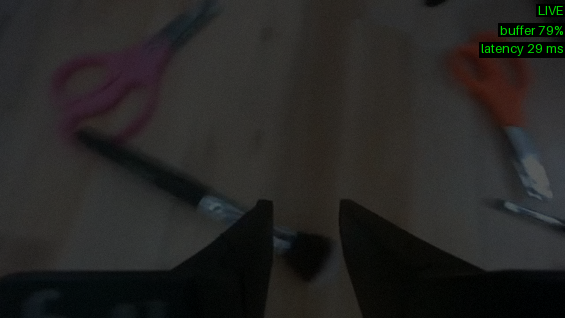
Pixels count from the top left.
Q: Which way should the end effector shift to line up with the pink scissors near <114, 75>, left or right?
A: left
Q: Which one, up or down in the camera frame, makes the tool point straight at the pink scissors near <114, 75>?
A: up
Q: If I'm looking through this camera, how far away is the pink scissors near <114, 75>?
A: approximately 16.7 cm
